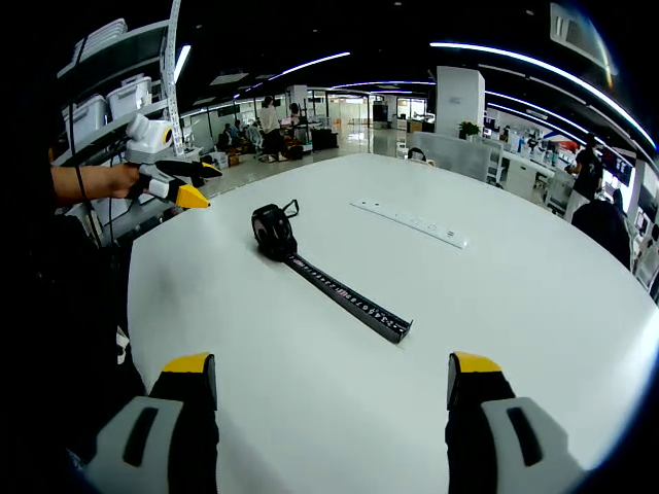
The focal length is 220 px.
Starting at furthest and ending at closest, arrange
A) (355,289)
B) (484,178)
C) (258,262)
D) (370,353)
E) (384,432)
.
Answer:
(484,178)
(258,262)
(355,289)
(370,353)
(384,432)

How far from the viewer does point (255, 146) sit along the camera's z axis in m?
4.369

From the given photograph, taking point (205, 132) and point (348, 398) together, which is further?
point (205, 132)

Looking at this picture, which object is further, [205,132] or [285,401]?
[205,132]

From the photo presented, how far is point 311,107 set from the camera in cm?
524.1

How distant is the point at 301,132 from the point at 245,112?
2169 mm

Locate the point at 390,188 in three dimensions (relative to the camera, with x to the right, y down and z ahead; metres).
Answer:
(0.178, -0.199, 0.631)

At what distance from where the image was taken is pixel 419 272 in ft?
1.077

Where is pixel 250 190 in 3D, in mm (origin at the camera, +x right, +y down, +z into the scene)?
(-281, -217, 691)

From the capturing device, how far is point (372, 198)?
573mm

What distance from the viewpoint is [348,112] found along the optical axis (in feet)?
17.499

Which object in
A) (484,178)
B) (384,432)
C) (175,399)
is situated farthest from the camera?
(484,178)

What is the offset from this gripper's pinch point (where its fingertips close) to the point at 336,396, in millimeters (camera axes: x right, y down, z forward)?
(0, 83, 61)

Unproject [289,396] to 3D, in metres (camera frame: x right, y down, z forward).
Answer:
(-0.044, 0.147, 0.187)

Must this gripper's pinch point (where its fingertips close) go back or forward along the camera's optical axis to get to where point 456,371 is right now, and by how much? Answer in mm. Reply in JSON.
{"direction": "back", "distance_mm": 45}

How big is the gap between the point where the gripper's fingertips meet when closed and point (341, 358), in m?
0.112

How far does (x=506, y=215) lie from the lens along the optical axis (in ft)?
1.607

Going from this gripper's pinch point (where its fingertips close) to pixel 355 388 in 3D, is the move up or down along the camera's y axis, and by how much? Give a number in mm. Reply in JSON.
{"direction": "down", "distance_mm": 77}

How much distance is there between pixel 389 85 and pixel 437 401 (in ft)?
23.370

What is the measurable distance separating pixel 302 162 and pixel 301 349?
425.9cm

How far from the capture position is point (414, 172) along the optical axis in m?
0.790

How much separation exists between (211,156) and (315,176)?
4.575m

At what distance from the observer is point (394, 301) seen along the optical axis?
286 mm

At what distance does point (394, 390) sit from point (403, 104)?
6.884 m

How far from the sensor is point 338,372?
0.688 feet

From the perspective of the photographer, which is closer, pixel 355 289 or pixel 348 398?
pixel 348 398

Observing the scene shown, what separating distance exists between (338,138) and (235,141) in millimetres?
2727
